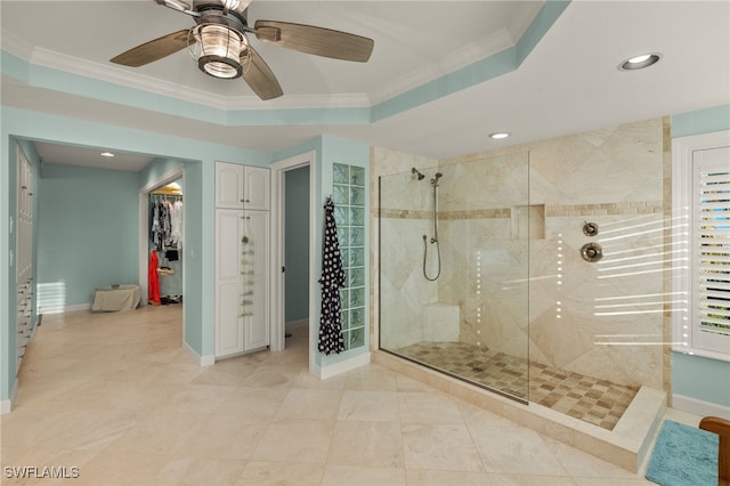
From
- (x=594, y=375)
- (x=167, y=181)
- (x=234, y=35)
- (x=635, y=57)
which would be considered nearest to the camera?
(x=234, y=35)

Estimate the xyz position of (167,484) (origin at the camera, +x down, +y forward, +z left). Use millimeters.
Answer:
(1299, 1868, 1066)

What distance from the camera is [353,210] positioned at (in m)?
3.48

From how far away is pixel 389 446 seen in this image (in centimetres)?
220

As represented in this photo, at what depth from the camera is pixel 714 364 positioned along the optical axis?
2506 millimetres

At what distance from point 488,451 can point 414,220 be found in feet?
7.53

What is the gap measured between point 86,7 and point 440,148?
296cm

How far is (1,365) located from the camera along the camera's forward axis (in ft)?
8.38

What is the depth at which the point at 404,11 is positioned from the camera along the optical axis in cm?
177

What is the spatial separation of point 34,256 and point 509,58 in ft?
21.7

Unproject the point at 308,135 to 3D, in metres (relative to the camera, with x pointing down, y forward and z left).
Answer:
(-1.00, 3.23, 0.53)

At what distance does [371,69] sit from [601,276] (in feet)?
8.44

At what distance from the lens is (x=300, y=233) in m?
5.25

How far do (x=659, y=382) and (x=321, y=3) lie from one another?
11.7ft

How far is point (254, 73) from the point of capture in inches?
70.3

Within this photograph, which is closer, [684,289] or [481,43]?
[481,43]

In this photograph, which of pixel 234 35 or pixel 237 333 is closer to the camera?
pixel 234 35

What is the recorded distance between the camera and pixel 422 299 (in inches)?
154

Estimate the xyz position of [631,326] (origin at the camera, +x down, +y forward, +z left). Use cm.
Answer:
(69, 286, -219)

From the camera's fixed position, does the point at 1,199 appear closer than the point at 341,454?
No

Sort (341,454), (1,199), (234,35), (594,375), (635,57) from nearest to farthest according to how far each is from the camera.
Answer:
(234,35) → (635,57) → (341,454) → (1,199) → (594,375)

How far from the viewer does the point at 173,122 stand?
2.89m

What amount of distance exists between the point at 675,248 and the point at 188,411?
391cm
